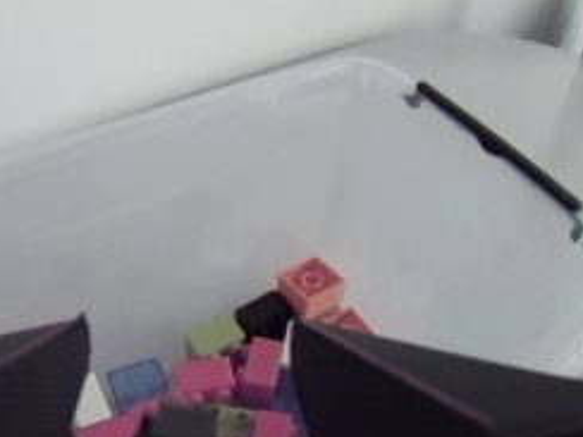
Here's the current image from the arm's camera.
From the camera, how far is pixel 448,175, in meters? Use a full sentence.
From where the picture was taken, pixel 448,175 is about 0.268 meters away.
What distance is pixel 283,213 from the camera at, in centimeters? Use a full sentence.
From the viewpoint of this photo, pixel 283,213 is 31.6 centimeters away.
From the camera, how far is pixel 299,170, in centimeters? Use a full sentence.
The camera is separated from pixel 299,170 by 30.2 centimeters.
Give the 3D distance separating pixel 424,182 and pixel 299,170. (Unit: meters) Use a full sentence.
The distance separating pixel 424,182 and pixel 299,170 is roughly 0.069 meters.
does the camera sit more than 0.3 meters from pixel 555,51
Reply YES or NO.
YES.
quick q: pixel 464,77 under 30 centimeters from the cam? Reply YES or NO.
NO.
